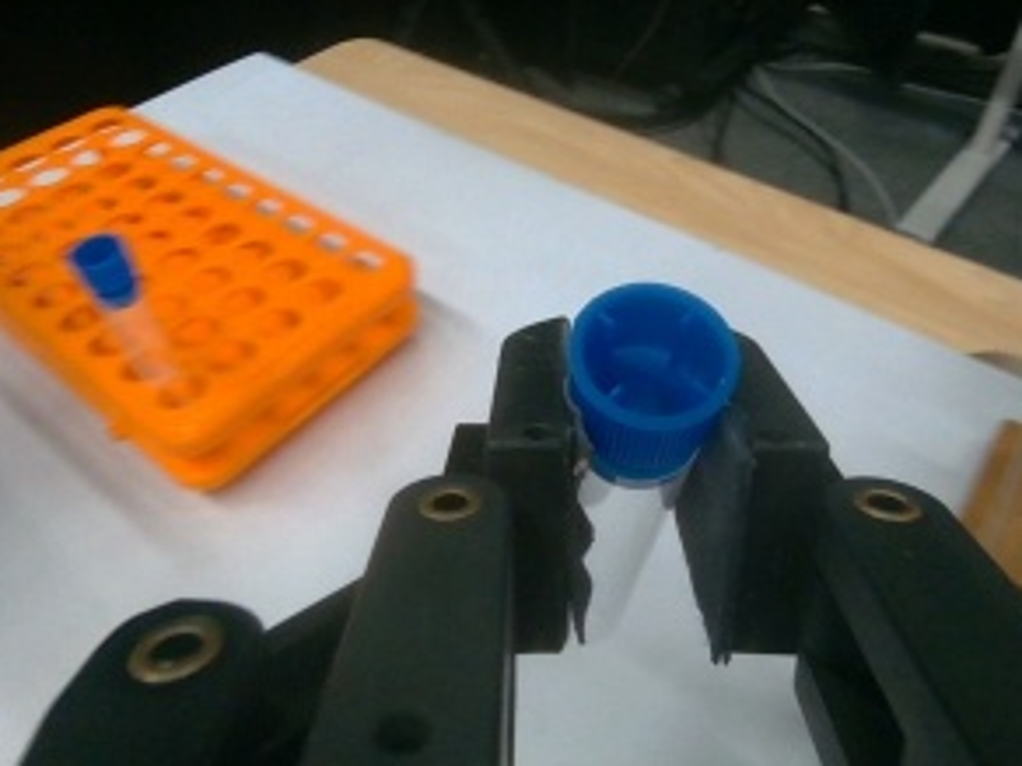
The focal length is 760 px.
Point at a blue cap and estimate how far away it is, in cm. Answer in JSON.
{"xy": [656, 351], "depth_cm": 8.7}
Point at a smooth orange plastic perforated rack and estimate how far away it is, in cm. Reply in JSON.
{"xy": [278, 299], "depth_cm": 31.0}
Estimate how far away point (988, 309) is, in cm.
39.5
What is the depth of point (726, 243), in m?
0.439
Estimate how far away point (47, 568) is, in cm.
28.0
